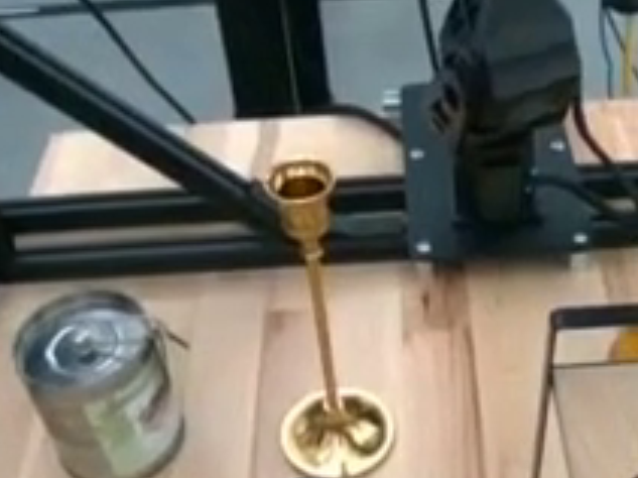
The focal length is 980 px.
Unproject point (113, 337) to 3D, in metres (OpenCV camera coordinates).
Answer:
(-0.111, 0.055, 0.541)

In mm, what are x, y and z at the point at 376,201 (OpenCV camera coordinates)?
(43, -26, 729)

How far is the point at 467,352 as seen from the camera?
24.66 inches

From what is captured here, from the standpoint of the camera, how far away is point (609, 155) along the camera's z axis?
0.720m

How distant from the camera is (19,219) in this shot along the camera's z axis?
745 mm

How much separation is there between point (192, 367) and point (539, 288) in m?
0.240

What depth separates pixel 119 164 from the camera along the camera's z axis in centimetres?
81.0

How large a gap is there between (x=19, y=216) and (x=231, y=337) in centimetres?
19.9

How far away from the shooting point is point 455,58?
60.9cm

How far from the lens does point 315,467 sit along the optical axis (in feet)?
1.860

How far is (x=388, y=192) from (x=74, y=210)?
0.233m

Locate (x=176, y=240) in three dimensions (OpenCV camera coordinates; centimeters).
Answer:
(-10.1, 0.3, 72.4)

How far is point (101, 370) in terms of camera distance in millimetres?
526

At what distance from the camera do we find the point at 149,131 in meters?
0.650

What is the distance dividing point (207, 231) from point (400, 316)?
162 mm

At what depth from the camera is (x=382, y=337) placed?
645mm

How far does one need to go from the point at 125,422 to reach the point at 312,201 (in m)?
0.184
